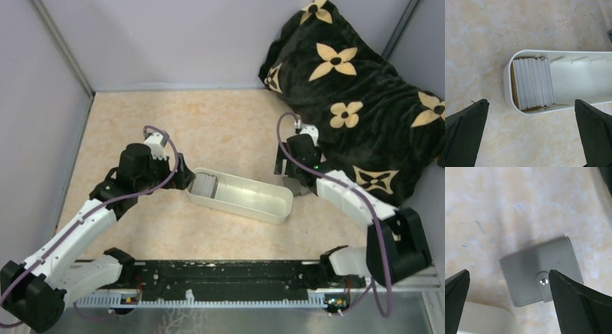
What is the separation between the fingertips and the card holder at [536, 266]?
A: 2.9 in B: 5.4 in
A
